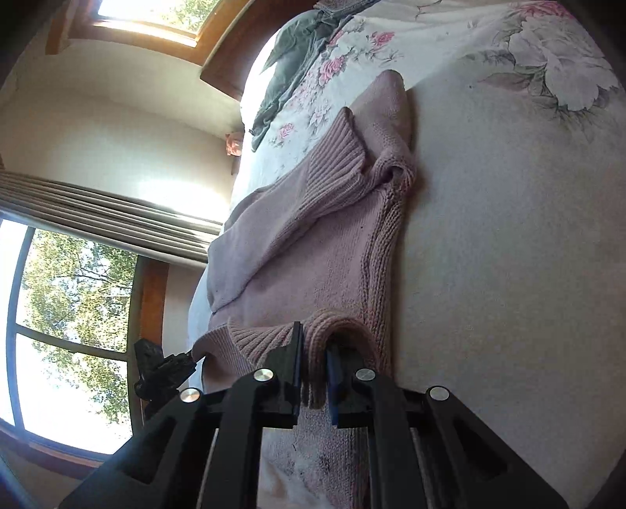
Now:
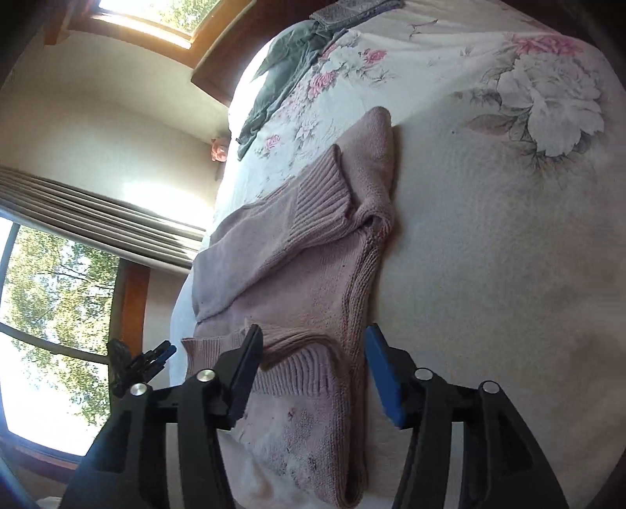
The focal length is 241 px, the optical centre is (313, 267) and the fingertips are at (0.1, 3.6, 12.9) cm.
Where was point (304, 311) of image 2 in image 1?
[318, 284]
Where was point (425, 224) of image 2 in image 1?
[451, 174]
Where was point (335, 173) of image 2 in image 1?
[347, 132]
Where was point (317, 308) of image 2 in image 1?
[333, 278]
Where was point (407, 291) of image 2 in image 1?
[437, 246]
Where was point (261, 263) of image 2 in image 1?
[273, 238]
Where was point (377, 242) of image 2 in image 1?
[399, 197]
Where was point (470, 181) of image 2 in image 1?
[495, 129]
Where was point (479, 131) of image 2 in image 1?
[496, 86]
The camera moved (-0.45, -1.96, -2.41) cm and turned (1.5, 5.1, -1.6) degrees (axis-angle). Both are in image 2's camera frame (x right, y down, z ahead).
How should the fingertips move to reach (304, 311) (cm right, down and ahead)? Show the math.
Match in image 1: (318, 284)
Lens distortion: small
With the camera's turn undone = (318, 284) rotated by (-1.5, -5.1, 1.6) degrees = (296, 290)
Disparity in y = 290 - 311 = -21 px
Pixels from centre = 290 - 267 = 23 px
Depth = (focal length * move down - pixels from centre * move ahead) / disparity = (241 * (-1.96) - 23 * (-2.41)) / (-21) = (-472.36 - (-55.43)) / (-21) = -416.93 / (-21) = 19.9 cm
Right of the camera = (x - centre x) * depth / focal length = (304 - 313) * 19.9 / 241 = -0.7 cm
Down from the camera = (y - centre y) * depth / focal length = (311 - 267) * 19.9 / 241 = 3.6 cm
Offset = (right, down, depth) - fingertips = (-0.7, 3.6, 19.9) - (0.1, 3.6, 12.9) = (-0.8, 0.0, 7.0) cm
Between the fingers? no
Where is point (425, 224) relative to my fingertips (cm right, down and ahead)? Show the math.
Match in image 1: (451, 174)
Lens distortion: too large to triangulate
Depth by eye ~ 14.3 cm
Right of the camera ~ 7.3 cm
Down from the camera ~ -2.8 cm
Offset = (right, down, depth) - fingertips = (7.3, -2.8, 14.3) - (0.1, 3.6, 12.9) = (7.2, -6.4, 1.4) cm
Between the fingers? no
